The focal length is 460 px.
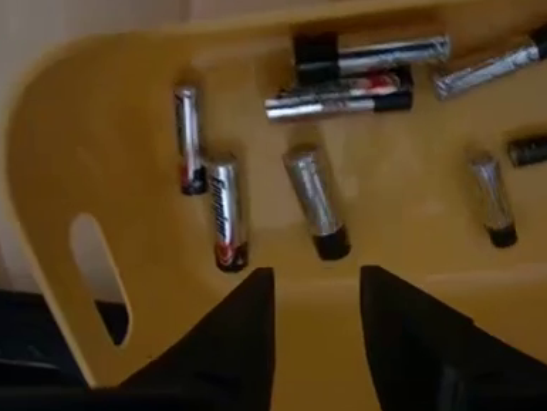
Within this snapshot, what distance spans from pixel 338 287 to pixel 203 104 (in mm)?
99

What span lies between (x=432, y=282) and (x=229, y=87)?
11.9 centimetres

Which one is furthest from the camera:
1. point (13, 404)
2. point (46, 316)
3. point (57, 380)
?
point (57, 380)

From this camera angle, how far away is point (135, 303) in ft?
0.514

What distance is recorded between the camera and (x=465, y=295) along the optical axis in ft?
0.650

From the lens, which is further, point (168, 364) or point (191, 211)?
point (191, 211)

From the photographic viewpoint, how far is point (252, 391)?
70 millimetres

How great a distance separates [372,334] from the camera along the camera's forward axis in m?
0.093

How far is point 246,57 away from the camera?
0.160 meters

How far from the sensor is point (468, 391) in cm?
5.7

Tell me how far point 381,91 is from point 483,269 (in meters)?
0.096

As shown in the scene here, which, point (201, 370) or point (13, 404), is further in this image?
point (201, 370)

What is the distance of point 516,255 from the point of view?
7.57 inches

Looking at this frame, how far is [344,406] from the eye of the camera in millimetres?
169

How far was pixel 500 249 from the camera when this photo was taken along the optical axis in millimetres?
191

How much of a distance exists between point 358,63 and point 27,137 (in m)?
0.099

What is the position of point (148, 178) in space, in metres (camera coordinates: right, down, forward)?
(-0.047, -0.010, 0.171)

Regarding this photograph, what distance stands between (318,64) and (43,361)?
182mm

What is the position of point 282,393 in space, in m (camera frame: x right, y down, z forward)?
(0.003, 0.072, 0.175)

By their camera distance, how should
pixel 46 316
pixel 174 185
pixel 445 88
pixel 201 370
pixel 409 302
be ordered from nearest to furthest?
pixel 201 370 → pixel 409 302 → pixel 445 88 → pixel 174 185 → pixel 46 316

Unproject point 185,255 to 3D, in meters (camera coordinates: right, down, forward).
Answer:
(-0.038, 0.021, 0.196)

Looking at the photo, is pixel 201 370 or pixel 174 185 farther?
pixel 174 185

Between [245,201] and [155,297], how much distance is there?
5.2 cm
